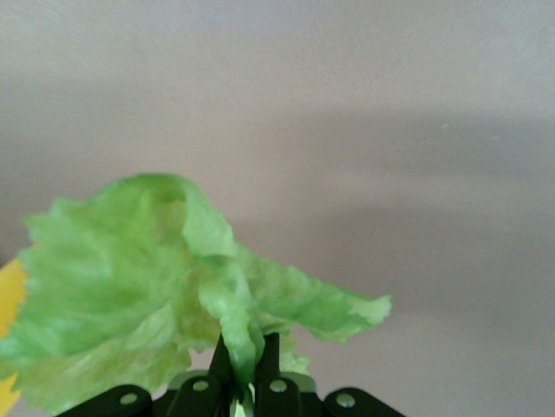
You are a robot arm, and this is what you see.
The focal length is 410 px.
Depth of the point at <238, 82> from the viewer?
216 millimetres

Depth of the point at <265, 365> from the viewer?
132 millimetres

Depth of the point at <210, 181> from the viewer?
234 millimetres

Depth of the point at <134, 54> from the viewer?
212 millimetres

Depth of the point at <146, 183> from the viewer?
133 millimetres

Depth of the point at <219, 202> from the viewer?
238 millimetres

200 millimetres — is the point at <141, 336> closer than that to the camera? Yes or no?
yes

